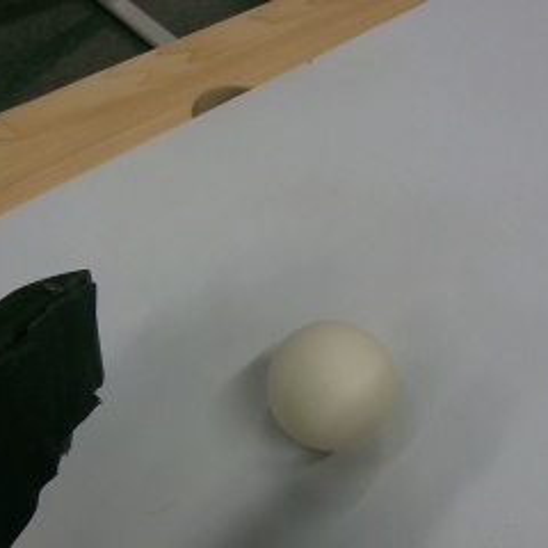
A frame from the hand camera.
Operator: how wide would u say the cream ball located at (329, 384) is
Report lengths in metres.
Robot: I'd put it at 0.040m.
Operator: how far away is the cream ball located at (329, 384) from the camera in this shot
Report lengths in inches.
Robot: Around 5.5in.
